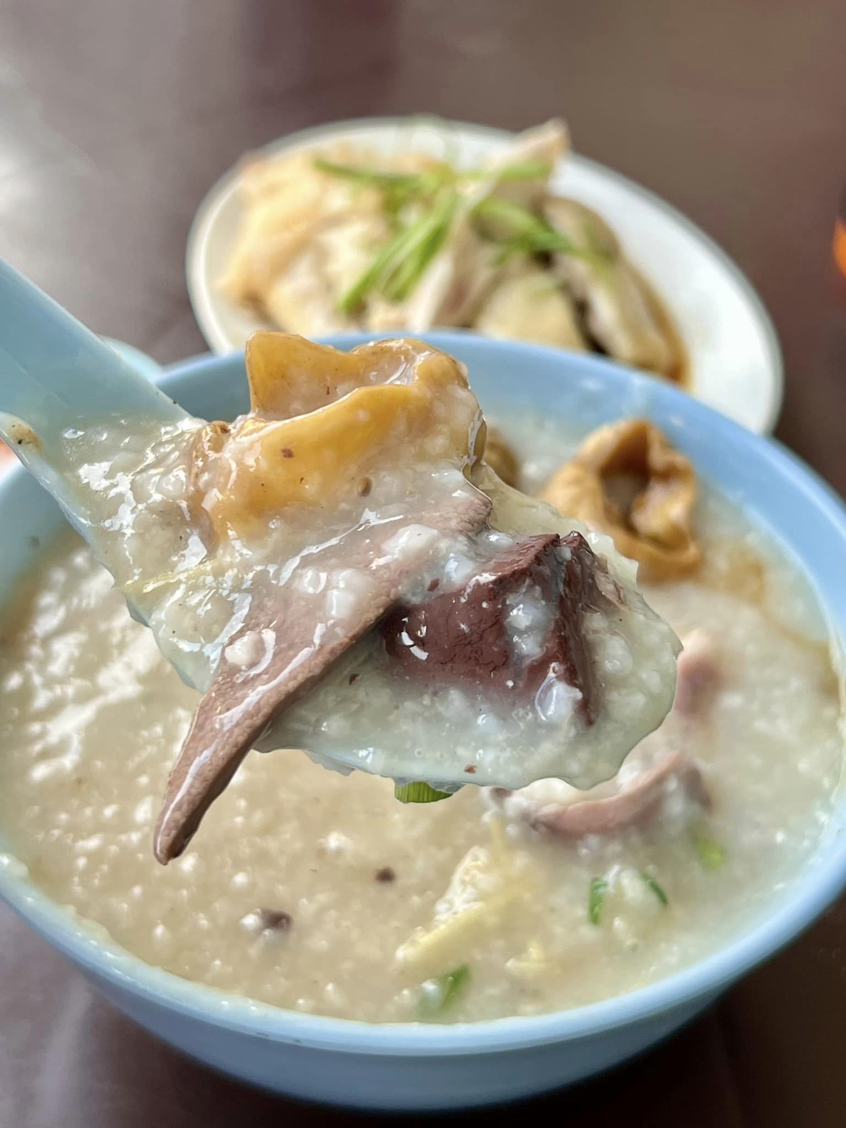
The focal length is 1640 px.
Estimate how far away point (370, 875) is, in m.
0.334
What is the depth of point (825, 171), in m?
0.624
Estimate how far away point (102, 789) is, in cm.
34.1
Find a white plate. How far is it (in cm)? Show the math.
Position in the image: (624, 203)
Opposite edges: (213, 190), (764, 312)
Size in pixels = sqrt((764 - 213)^2 + (312 - 190)^2) = 564 px
True size ≈ 18.5 cm
Distance from the camera = focal length * true size / size in pixels = 1640 * 18.5 / 564 = 53.8 cm
